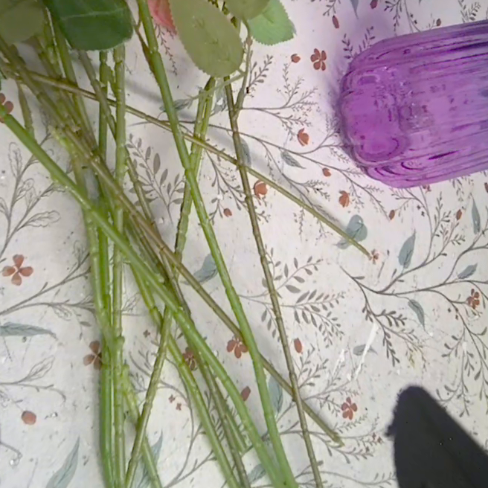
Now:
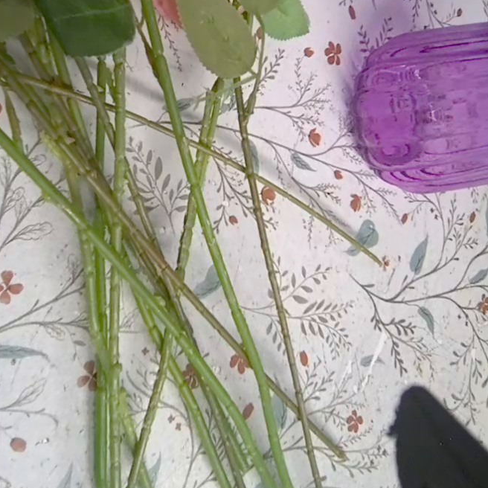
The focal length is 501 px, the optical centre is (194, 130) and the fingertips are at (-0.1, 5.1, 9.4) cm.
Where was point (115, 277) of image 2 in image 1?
[118, 262]
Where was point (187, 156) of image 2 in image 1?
[183, 149]
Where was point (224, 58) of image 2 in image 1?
[214, 58]
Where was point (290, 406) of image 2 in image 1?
[286, 390]
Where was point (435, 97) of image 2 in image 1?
[412, 94]
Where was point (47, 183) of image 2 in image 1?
[57, 169]
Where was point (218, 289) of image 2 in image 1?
[215, 276]
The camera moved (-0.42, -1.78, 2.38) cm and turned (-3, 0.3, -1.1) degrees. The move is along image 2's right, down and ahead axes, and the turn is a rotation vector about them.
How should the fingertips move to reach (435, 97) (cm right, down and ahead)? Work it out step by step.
Match in image 1: (412, 94)
Lens distortion: small
Without the rotation = (412, 94) rotated by (3, -0.3, 1.1) degrees = (411, 72)
Parallax in y = 72 - 97 = -25 px
Pixels from centre = 72 - 130 = -58 px
Depth = (focal length · move down - pixels from centre · move ahead) / parallax = (501 · (-1.78) - (-58) · 2.38) / (-25) = (-891.78 - (-138.04)) / (-25) = -753.74 / (-25) = 30.1 cm
Right of the camera ≈ 14.5 cm
Down from the camera ≈ -1.8 cm
Offset = (right, down, depth) - fingertips = (14.5, -1.8, 30.1) - (-0.1, 5.1, 9.4) = (14.6, -6.9, 20.7) cm
Is that point where the fingertips would close? no
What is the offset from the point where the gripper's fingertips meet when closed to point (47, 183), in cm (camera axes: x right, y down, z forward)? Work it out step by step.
Match in image 1: (57, 169)
Lens distortion: small
Without the rotation = (57, 169) rotated by (3, -0.3, 1.1) degrees = (54, 140)
Parallax in y = 140 - 183 = -43 px
Pixels from centre = 140 - 130 = 10 px
Depth = (focal length · move down - pixels from centre · move ahead) / parallax = (501 · (-1.78) - 10 · 2.38) / (-43) = (-891.78 - 23.8) / (-43) = -915.58 / (-43) = 21.3 cm
Right of the camera ≈ -6.2 cm
Down from the camera ≈ 2.1 cm
Offset = (right, down, depth) - fingertips = (-6.2, 2.1, 21.3) - (-0.1, 5.1, 9.4) = (-6.1, -3.0, 11.9) cm
Is that point where the fingertips would close? no
